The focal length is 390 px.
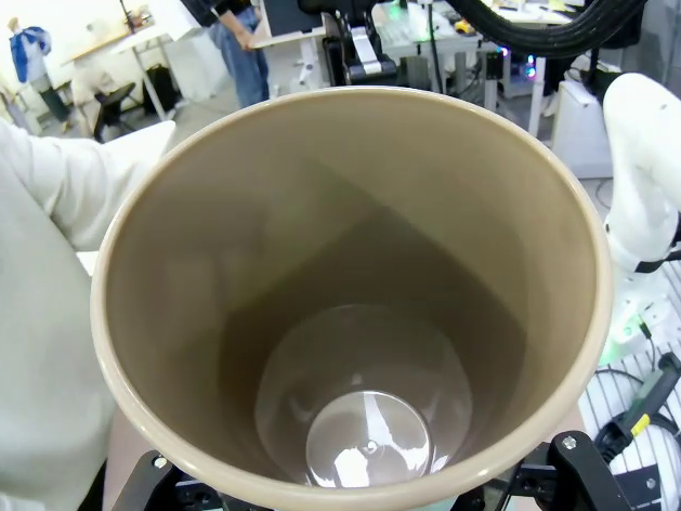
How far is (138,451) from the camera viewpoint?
1.370ft

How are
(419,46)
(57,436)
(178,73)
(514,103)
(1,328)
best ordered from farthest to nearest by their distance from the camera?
(178,73) > (514,103) > (419,46) > (57,436) > (1,328)

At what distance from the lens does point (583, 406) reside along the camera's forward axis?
501 millimetres

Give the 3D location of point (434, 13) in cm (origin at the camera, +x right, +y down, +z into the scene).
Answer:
(49.2, -126.5, 175.0)

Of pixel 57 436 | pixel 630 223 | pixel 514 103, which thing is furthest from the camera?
pixel 514 103

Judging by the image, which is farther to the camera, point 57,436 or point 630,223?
point 630,223

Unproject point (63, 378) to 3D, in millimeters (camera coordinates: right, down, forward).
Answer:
(-333, 146, 374)

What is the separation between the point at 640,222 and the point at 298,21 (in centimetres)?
48.1

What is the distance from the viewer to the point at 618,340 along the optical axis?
535 mm

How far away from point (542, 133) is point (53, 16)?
4608 millimetres

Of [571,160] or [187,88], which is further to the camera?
[187,88]

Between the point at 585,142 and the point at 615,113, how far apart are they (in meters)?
1.590

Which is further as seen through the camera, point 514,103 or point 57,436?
point 514,103

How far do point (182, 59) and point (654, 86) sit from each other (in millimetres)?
3137

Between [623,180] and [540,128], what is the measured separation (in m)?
2.006

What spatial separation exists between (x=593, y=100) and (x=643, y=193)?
1493 mm

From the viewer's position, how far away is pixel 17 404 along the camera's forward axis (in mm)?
302

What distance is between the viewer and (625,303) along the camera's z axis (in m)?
0.501

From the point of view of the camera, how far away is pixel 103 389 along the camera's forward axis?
1.439 ft

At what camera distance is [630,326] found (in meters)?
0.520

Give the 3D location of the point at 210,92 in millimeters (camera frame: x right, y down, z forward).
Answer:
(-1049, -1325, 2897)

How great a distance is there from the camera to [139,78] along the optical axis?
2.734 m

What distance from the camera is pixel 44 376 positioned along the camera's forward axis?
34.6 centimetres
